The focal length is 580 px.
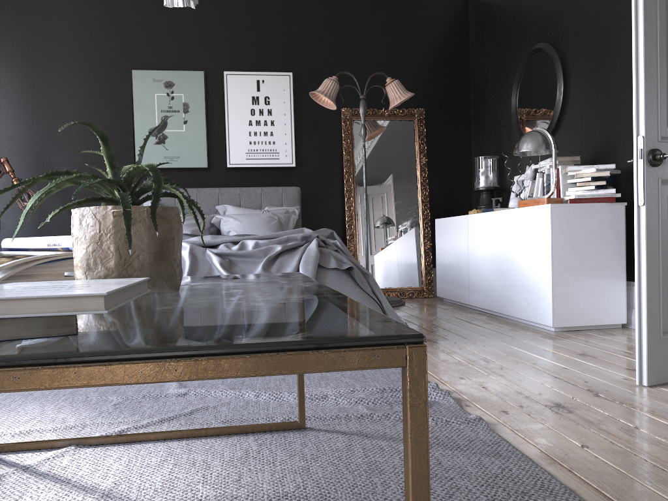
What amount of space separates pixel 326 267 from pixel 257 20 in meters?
3.83

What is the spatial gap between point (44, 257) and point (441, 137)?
596 cm

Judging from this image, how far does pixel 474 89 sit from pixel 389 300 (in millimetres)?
2777

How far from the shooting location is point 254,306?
97 cm

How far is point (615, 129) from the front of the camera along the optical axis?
4.24 metres

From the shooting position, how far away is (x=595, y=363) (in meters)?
2.99

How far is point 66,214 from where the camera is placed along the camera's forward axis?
20.4ft

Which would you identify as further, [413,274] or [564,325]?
[413,274]

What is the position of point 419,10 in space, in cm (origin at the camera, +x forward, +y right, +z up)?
(673, 100, 293)

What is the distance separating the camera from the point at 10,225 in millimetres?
6125

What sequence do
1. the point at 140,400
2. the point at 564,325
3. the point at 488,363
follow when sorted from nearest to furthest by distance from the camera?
the point at 140,400, the point at 488,363, the point at 564,325

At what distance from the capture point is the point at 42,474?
1.71 metres

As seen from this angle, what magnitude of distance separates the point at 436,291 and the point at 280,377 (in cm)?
422

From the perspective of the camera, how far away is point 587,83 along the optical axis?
4.56m

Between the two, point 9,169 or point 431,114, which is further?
point 431,114

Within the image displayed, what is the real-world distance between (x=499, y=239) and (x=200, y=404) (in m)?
3.08

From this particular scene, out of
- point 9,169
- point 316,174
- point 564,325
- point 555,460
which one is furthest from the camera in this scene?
point 316,174

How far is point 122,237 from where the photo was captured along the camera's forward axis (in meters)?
1.21

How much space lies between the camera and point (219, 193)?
6.29m

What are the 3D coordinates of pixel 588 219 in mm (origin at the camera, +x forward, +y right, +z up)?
(3961, 1740, 291)

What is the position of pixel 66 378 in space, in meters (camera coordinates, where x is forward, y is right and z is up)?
(0.58, -0.27, -0.12)

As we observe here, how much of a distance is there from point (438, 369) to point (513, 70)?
3.94 metres
